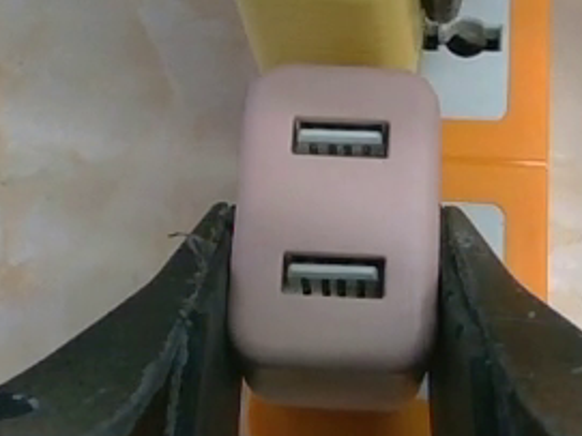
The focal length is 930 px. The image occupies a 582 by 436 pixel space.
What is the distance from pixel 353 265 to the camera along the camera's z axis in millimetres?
116

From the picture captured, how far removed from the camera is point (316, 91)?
122 mm

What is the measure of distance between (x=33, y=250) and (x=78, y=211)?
0.012 meters

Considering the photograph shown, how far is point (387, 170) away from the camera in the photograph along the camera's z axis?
11.7cm

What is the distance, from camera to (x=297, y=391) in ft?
0.388

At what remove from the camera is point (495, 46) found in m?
0.168

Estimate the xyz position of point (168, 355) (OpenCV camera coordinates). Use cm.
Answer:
(-1.2, 1.3, 9.1)

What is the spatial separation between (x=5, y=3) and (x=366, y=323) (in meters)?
0.157

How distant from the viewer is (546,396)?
80 millimetres

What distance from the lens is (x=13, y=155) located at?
0.704 feet

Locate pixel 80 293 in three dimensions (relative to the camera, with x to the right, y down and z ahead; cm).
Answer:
(-4.4, 1.5, 20.1)

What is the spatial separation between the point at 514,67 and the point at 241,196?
70mm

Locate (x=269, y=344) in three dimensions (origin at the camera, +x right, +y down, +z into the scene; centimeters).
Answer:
(-0.2, 1.5, 11.2)

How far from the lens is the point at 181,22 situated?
221mm

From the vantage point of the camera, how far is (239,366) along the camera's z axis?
0.383 feet
